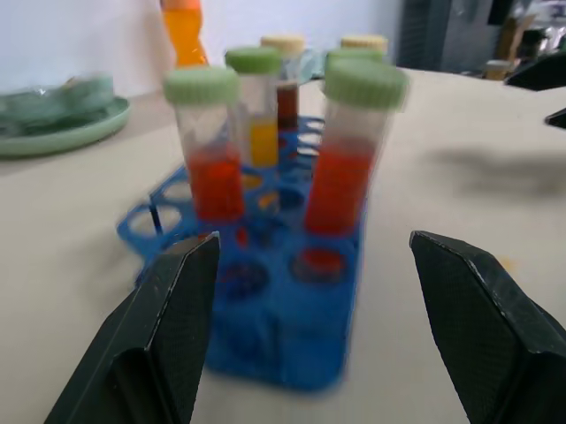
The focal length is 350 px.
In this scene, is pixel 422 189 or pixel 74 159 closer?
pixel 422 189

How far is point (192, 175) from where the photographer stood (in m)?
0.174

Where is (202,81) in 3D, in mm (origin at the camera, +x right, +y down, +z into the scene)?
(-34, -57, 149)

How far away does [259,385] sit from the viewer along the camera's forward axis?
0.479 feet

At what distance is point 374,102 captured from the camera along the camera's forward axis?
5.43 inches

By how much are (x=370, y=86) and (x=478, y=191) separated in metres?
0.200

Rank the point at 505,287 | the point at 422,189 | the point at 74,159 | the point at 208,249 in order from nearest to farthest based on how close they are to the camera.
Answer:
the point at 505,287 < the point at 208,249 < the point at 422,189 < the point at 74,159

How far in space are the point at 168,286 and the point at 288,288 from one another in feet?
0.265

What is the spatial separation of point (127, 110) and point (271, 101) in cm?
30.7

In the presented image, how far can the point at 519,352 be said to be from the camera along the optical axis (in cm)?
5.8

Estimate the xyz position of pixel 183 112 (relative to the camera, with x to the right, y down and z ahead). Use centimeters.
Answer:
(-4.4, -4.4, 15.2)

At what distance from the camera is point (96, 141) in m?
0.416

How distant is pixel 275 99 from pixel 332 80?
87mm

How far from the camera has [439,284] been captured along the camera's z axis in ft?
0.280

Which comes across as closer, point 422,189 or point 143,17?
point 422,189

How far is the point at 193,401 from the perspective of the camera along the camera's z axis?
0.075 meters

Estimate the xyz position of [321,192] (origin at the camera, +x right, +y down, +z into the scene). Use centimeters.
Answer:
(1.9, -1.1, 17.4)

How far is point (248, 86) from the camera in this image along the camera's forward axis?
207 millimetres

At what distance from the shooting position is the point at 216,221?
187mm

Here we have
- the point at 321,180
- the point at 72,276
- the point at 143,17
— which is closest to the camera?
the point at 321,180

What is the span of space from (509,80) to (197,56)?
1.427 ft

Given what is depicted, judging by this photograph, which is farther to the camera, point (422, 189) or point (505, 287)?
point (422, 189)

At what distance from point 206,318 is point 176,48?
21.91 inches
